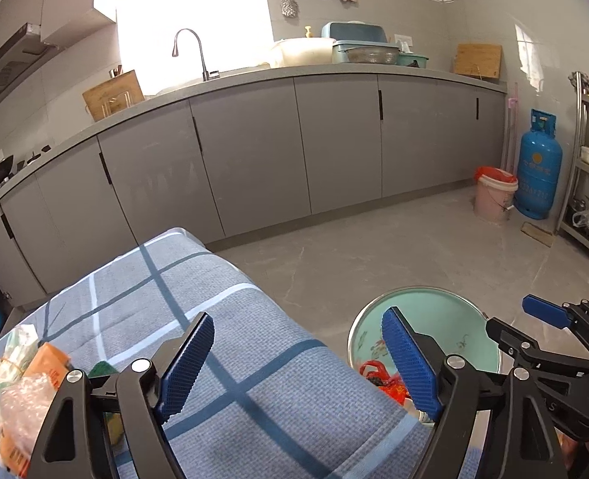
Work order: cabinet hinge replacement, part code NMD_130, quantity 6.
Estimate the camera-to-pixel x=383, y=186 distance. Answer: 128 cm.
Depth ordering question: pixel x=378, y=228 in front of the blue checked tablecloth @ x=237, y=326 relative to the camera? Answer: nope
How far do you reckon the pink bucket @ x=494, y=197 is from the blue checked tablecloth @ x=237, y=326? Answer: The distance is about 140 cm.
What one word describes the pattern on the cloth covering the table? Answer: Checked
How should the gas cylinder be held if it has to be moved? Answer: Upright, firmly, by its top collar
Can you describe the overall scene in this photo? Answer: This is a kitchen with a long run of grey cabinets under a countertop that holds a curved tap and various kitchen items. A cloth-covered table is in the foreground, with black and blue gripper fingers reaching into view. Several household items, including a gas cylinder, stand on the tiled floor.
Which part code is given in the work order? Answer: The part code is NMD_130.
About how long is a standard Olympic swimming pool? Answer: 50 metres
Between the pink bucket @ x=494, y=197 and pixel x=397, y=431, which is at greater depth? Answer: Looks like the pink bucket @ x=494, y=197.
